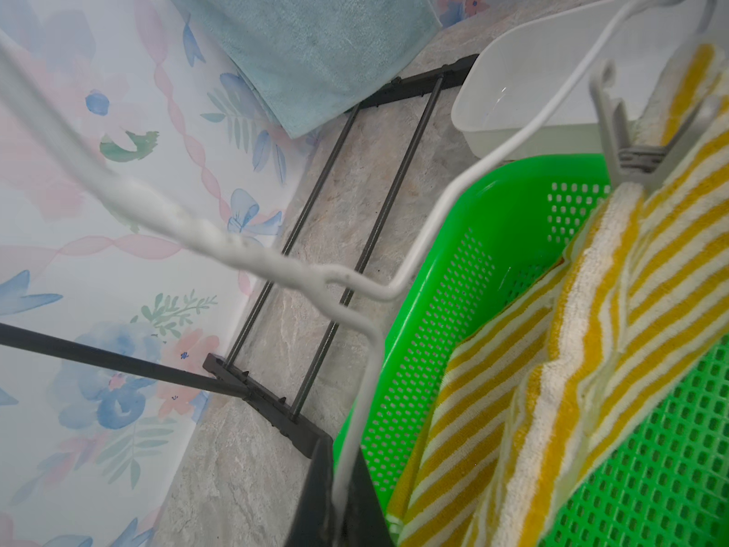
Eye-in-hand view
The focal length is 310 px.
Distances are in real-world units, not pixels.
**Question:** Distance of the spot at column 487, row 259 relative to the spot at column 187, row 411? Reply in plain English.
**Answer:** The vector from the spot at column 187, row 411 to the spot at column 487, row 259 has a length of 21.3 inches.

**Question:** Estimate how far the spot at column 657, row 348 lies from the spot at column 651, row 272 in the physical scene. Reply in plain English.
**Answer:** A straight line from the spot at column 651, row 272 to the spot at column 657, row 348 would be 1.9 inches long.

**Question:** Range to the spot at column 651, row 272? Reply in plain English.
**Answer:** Relative to the camera, the spot at column 651, row 272 sits at a depth of 7.2 inches.

